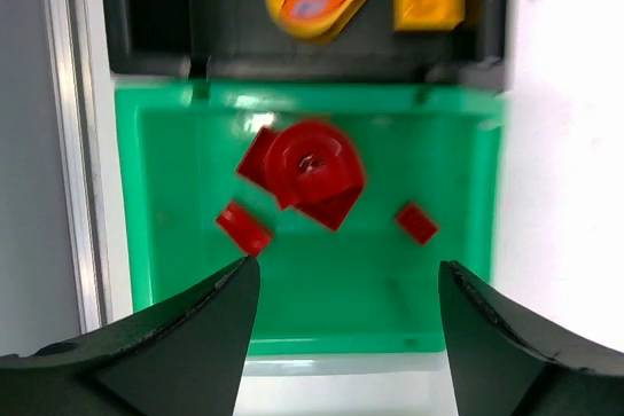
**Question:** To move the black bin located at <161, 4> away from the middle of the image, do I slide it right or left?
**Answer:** left

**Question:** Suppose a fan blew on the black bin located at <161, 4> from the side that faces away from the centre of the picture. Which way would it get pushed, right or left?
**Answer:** right

